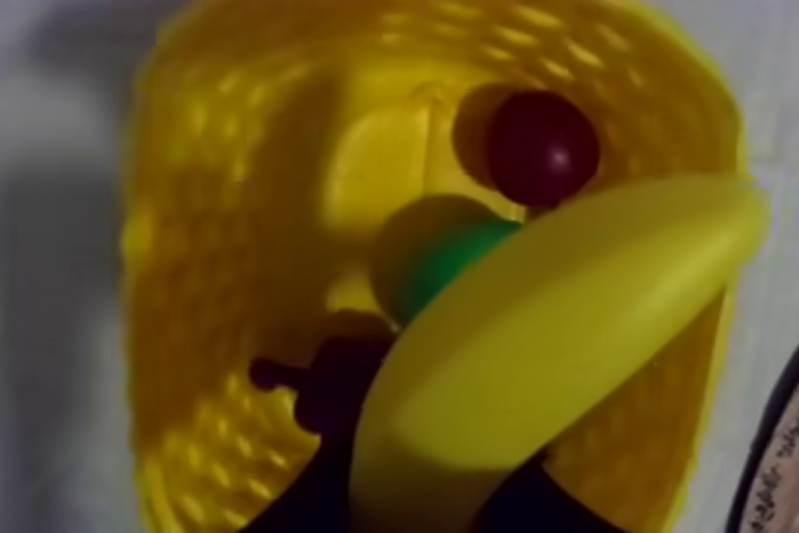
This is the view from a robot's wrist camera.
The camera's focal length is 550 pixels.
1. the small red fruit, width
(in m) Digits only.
0.04
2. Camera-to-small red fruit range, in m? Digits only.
0.20
